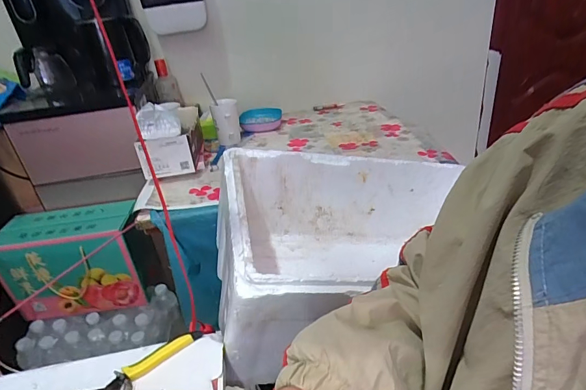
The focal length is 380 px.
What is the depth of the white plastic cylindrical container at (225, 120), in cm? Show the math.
Opposite edges: (221, 98), (231, 147)
Real size ~ 14.1 cm
Size in pixels = sqrt((231 - 221)**2 + (147 - 98)**2) = 50 px
Depth = focal length * real size / size in pixels = 380 * 14.1 / 50 = 107.2 cm
